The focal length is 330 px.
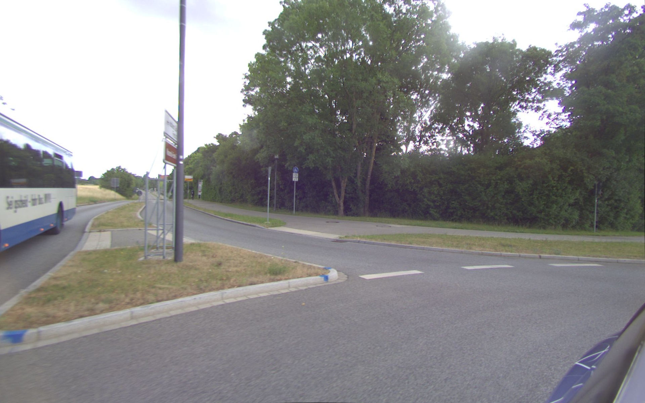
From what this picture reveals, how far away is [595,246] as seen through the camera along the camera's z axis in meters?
11.3

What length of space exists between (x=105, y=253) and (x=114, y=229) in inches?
201

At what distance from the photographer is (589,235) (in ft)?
50.2

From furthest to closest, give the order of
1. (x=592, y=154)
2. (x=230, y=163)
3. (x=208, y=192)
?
(x=208, y=192) > (x=230, y=163) > (x=592, y=154)

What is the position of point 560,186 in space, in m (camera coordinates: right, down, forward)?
(12.98, -0.57, 17.84)

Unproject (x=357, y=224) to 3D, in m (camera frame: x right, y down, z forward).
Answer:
(1.98, 1.30, 16.86)

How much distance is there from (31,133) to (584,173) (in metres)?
23.4

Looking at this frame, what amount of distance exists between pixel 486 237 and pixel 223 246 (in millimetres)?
10236

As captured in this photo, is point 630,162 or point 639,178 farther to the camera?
point 639,178

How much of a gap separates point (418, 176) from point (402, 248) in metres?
11.7

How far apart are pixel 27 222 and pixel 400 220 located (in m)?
16.4

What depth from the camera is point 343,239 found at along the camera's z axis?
12037 mm

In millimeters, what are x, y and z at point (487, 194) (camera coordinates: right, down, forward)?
(9362, -155, 18470)

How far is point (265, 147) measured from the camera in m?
23.5

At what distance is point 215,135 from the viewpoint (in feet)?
172

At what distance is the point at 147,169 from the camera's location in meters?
6.69

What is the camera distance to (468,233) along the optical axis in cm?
1464

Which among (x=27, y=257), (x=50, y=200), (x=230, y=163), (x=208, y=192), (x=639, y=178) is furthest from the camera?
(x=208, y=192)

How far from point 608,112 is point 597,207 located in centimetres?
498

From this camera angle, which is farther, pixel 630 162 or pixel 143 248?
pixel 630 162

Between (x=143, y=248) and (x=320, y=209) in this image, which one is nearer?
(x=143, y=248)

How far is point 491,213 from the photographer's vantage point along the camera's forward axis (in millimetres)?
18827

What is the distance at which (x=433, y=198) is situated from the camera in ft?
67.4
